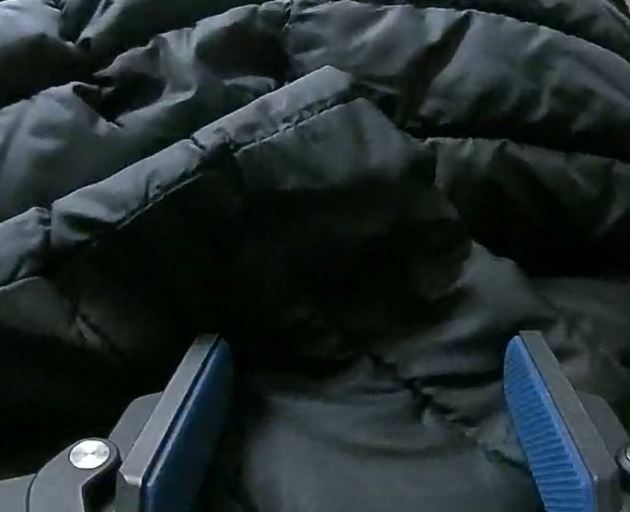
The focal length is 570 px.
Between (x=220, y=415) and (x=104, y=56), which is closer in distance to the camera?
(x=220, y=415)

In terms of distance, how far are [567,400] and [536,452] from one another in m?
0.01

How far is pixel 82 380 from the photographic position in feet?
0.37

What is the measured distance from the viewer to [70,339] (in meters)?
0.11

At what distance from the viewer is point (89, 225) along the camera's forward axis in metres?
0.11

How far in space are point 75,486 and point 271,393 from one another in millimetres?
56

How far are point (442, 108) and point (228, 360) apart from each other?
0.289 ft

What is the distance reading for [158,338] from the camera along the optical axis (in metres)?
0.12

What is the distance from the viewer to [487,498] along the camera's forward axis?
0.11 meters

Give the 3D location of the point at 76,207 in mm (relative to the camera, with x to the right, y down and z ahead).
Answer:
(-49, -9, 109)

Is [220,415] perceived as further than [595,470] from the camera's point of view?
Yes

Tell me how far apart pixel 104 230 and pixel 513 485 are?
0.10m

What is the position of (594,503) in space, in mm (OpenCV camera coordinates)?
(39, 37, 69)

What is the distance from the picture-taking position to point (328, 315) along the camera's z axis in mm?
128

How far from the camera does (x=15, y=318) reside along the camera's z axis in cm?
10.1

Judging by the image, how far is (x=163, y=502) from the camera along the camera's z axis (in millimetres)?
80

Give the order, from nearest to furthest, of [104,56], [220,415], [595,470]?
[595,470], [220,415], [104,56]

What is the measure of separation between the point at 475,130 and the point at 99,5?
0.12 metres

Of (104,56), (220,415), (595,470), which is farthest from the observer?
(104,56)

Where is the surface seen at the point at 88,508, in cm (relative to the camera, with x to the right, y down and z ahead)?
(-3.3, 3.7, 7.2)

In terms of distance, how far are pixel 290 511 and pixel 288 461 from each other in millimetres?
11

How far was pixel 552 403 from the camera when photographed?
93mm
